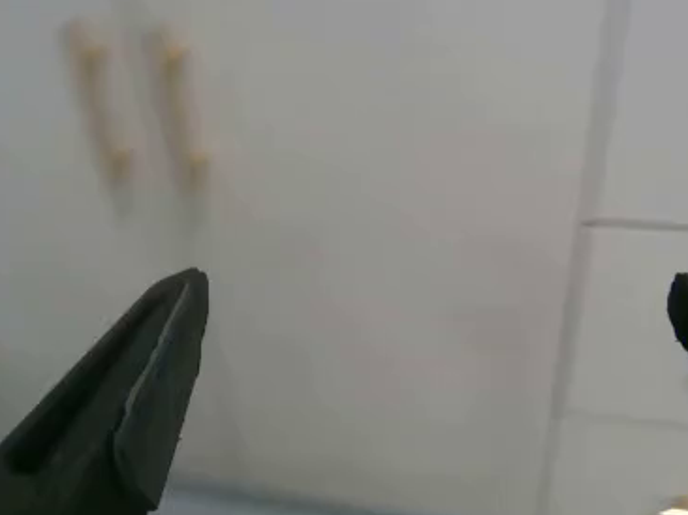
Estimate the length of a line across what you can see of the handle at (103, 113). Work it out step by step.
Physical span ≈ 14.9 cm
Edges: (81, 22), (120, 179)
Apparent span = √((120 - 81)² + (179 - 22)²) = 162 px
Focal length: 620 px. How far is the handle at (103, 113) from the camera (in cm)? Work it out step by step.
Distance = focal length × physical span / apparent span = 620 × 14.9 / 162 = 57.0 cm
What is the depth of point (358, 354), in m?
0.71
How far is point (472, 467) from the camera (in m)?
0.80
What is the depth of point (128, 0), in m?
0.52
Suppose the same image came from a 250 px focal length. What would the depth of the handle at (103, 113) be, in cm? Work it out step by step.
Distance = focal length × physical span / apparent span = 250 × 14.9 / 162 = 23.0 cm
